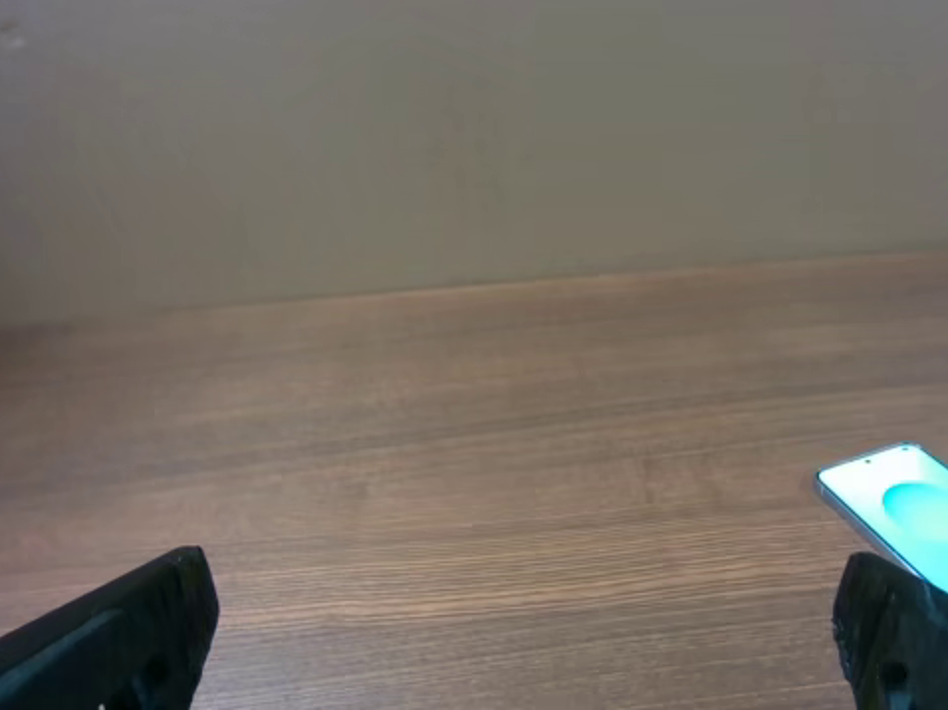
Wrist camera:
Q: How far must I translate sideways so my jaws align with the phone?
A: Maybe 19.4 cm to the right.
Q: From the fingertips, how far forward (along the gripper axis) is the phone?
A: Around 16.9 cm to go.
